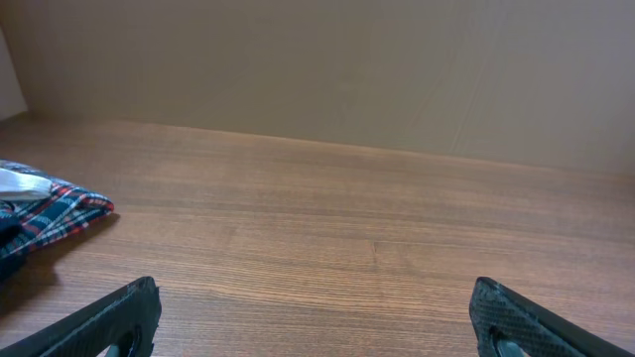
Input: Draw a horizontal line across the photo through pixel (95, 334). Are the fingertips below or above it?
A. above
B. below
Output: A.
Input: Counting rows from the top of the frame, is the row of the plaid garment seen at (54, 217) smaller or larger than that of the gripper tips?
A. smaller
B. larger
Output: A.
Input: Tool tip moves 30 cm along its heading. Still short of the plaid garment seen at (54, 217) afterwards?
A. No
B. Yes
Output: A.
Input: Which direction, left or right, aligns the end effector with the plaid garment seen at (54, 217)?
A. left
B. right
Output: A.
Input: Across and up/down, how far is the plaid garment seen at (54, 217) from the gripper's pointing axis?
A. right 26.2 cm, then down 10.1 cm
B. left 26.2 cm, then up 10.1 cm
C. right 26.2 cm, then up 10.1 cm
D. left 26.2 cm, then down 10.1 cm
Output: D.
